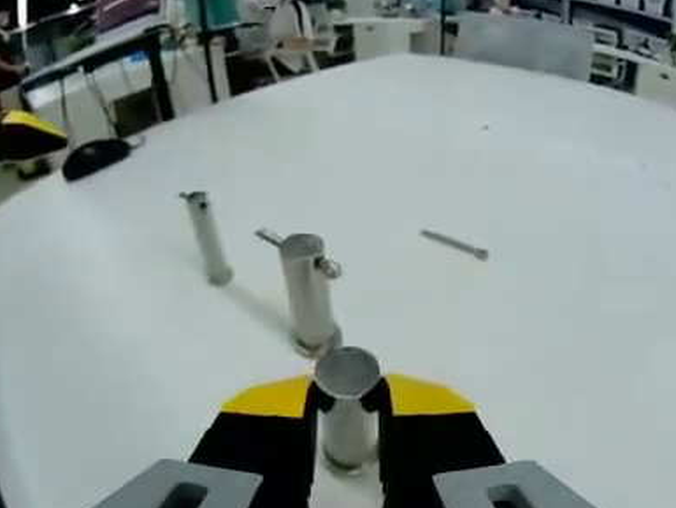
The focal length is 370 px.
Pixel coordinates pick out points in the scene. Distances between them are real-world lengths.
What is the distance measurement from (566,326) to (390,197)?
7.08 inches

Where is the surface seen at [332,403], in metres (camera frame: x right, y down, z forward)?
(-0.002, 0.046, 0.107)

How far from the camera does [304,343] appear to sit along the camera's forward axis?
0.186 m

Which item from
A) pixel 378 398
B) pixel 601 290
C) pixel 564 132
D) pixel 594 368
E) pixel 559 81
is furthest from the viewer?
pixel 559 81

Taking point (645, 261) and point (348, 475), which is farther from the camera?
point (645, 261)

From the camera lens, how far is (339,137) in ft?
1.428

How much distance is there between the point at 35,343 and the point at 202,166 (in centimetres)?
27.2

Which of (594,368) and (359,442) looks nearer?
(359,442)

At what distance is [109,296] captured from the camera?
0.228 meters

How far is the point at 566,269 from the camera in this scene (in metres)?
0.221

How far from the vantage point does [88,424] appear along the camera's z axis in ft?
0.484

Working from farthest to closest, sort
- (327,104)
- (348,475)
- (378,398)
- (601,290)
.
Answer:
(327,104) > (601,290) > (348,475) > (378,398)

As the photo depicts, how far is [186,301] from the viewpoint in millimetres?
224

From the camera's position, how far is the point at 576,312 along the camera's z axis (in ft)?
0.626

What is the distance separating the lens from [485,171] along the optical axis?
0.342 metres

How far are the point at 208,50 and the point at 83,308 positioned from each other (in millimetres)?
1894

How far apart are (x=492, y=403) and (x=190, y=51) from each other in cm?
224.0

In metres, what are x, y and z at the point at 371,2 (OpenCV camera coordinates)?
(0.534, -3.926, 4.877)

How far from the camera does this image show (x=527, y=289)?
21.2 centimetres

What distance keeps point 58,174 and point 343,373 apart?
21.83 inches

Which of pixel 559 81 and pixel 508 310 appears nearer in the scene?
pixel 508 310

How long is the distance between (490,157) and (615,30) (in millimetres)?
4966

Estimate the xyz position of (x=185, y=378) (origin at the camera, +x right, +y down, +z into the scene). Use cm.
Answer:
(-7.9, 6.7, 17.7)
